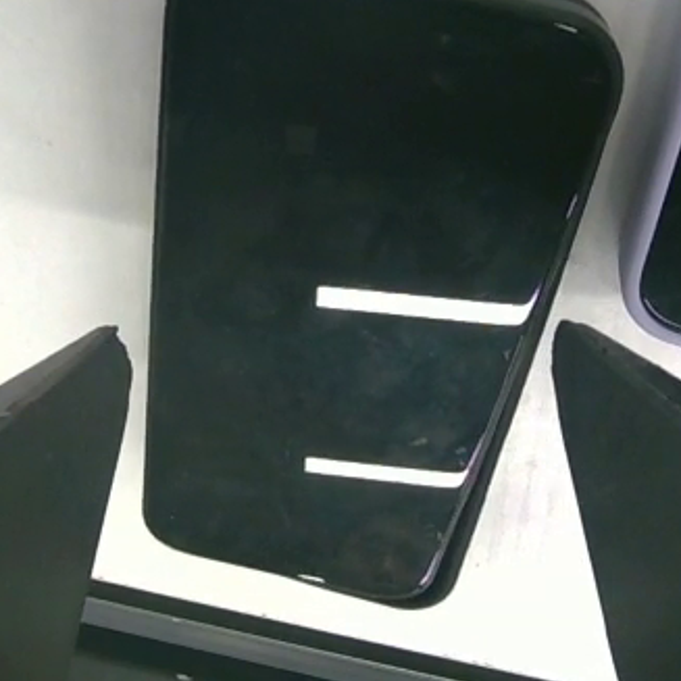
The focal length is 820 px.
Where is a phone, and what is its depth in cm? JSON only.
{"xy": [384, 125], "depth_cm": 13.9}
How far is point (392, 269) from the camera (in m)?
0.15
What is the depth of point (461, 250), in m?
0.15
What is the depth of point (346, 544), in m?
0.19
